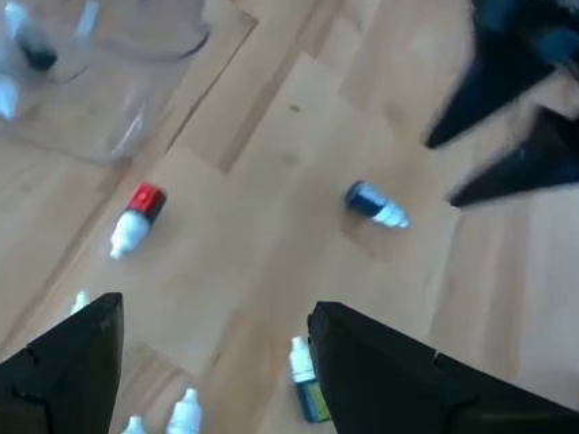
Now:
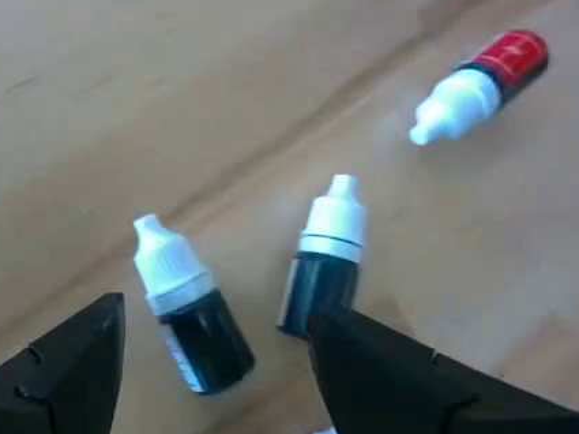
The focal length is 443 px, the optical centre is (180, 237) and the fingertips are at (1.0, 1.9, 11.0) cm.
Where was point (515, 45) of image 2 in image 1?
[144, 192]
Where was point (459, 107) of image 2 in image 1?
[128, 233]
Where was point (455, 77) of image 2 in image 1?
[122, 217]
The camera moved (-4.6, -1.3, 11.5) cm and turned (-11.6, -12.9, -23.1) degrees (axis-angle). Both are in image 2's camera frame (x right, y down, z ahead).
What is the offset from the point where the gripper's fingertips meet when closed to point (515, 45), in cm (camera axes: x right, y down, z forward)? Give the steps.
In image 1: (144, 192)
Lens distortion: small
Corrected for the turn = (144, 192) rotated by (11.6, 12.9, 23.1) degrees = (283, 108)
Disparity in x = 283 - 515 = -232 px
Pixels from centre = 283 - 180 = 103 px
Depth = (focal length × move right - pixels from centre × move ahead) / disparity = (443 × (-4.6) - 103 × 11.5) / (-232) = (-2037.8 - 1184.5) / (-232) = -3222.3 / (-232) = 13.9 cm
Right of the camera ≈ 10.7 cm
Down from the camera ≈ -6.1 cm
Offset = (right, down, depth) - fingertips = (10.7, -6.1, 13.9) - (1.0, 1.9, 11.0) = (9.7, -8.0, 2.9) cm
Would closing now pinch that exact spot? no
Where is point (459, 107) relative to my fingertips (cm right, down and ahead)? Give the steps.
In image 1: (128, 233)
Lens distortion: small
Corrected for the turn = (128, 233) rotated by (11.6, 12.9, 23.1) degrees = (250, 143)
Disparity in x = 250 - 459 = -209 px
Pixels from centre = 250 - 180 = 70 px
Depth = (focal length × move right - pixels from centre × move ahead) / disparity = (443 × (-4.6) - 70 × 11.5) / (-209) = (-2037.8 - 805) / (-209) = -2842.8 / (-209) = 13.6 cm
Right of the camera ≈ 8.7 cm
Down from the camera ≈ -4.1 cm
Offset = (right, down, depth) - fingertips = (8.7, -4.1, 13.6) - (1.0, 1.9, 11.0) = (7.7, -6.0, 2.6) cm
Would closing now pinch that exact spot? no
